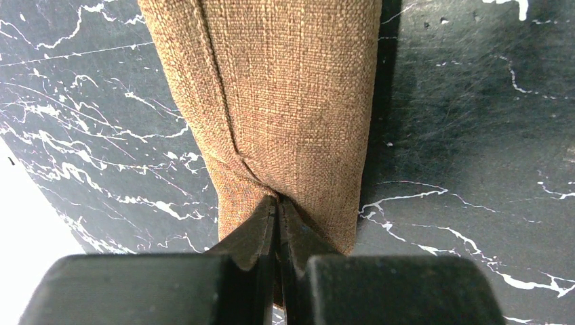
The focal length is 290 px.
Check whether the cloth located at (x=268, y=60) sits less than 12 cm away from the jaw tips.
Yes.
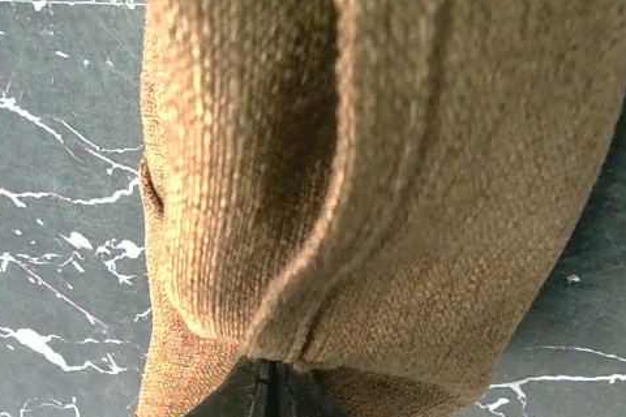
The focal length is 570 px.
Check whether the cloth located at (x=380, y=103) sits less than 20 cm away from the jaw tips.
Yes.
